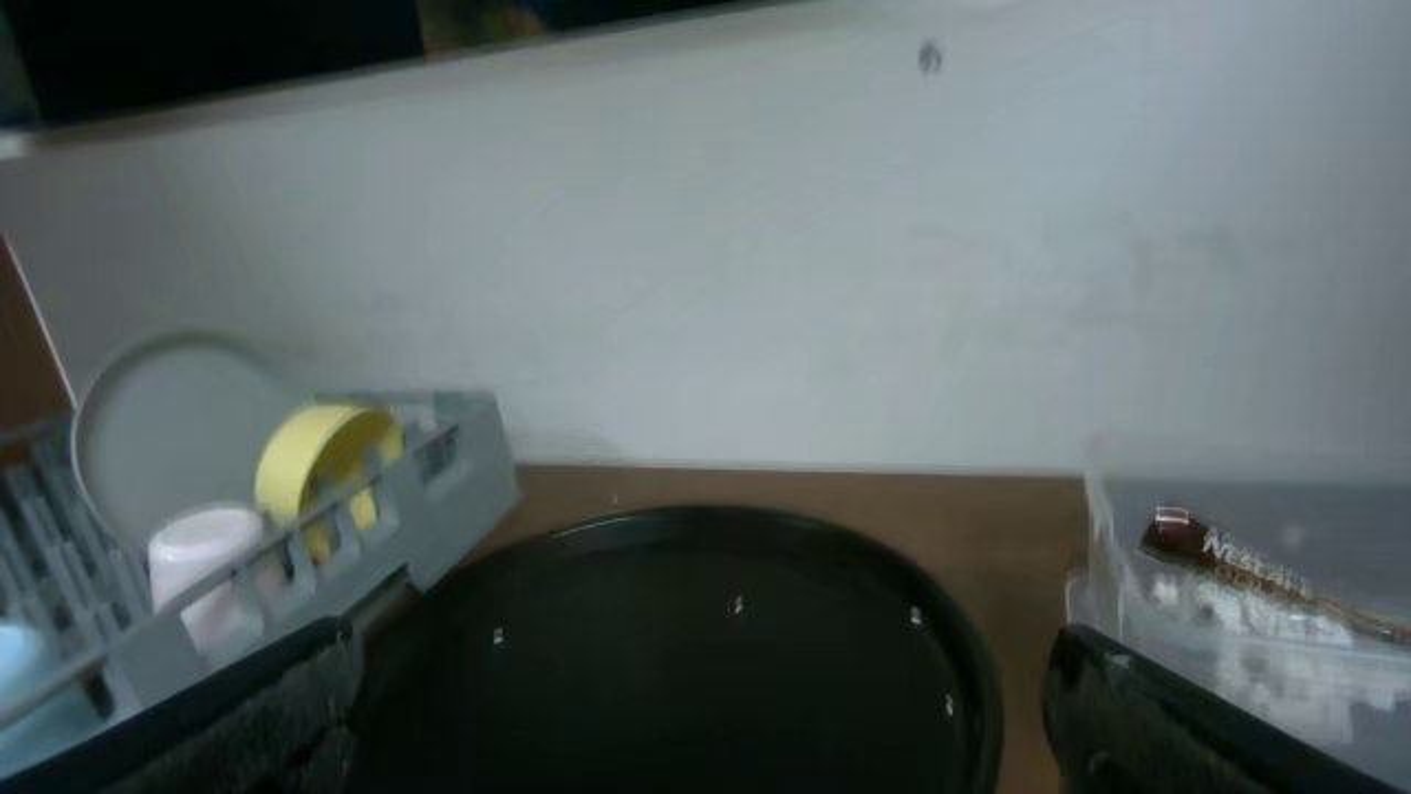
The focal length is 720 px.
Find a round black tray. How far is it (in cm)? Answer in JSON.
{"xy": [684, 649], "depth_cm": 42.8}
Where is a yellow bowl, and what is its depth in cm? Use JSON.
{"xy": [325, 437], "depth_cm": 49.2}
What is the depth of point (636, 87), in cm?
59.1
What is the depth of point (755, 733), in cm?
36.0
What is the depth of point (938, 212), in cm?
55.9
